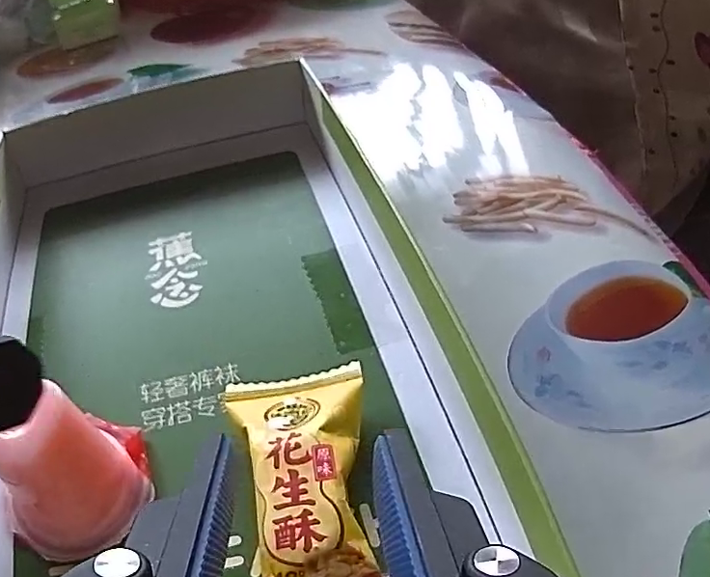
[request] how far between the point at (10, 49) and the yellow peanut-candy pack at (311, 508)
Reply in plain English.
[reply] The yellow peanut-candy pack at (311, 508) lies at a distance from the point at (10, 49) of about 47.9 cm.
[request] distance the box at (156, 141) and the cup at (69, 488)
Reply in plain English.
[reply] Measured point to point, the box at (156, 141) and the cup at (69, 488) are 18.5 cm apart.
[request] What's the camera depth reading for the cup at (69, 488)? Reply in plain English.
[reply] The cup at (69, 488) is at a depth of 12.5 cm.
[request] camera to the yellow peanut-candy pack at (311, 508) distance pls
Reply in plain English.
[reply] Relative to the camera, the yellow peanut-candy pack at (311, 508) sits at a depth of 12.8 cm.
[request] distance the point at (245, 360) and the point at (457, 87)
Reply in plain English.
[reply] A string stretched from the point at (245, 360) to the point at (457, 87) would measure 20.1 cm.
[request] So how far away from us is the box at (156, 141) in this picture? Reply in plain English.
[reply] The camera sees the box at (156, 141) at a depth of 26.4 cm.
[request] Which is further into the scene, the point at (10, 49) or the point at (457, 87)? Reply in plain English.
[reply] When the point at (10, 49) and the point at (457, 87) are compared by camera distance, the farther is the point at (10, 49).
